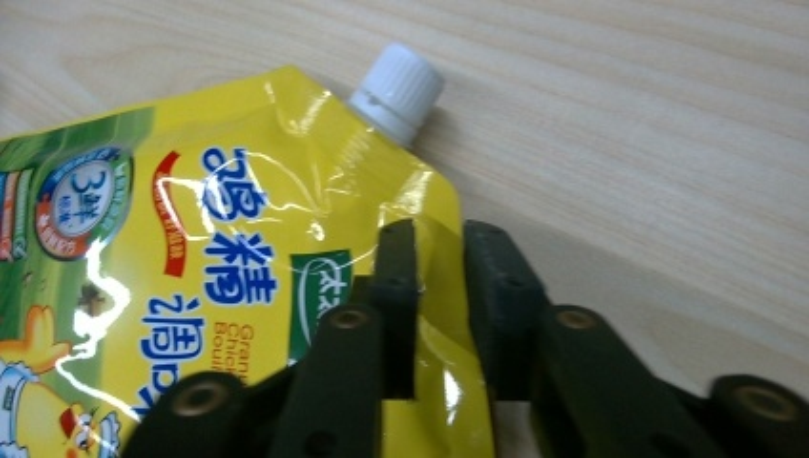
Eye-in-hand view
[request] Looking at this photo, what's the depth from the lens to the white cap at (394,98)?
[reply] 11.2 cm
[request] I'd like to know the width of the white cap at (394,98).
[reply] 2.0 cm
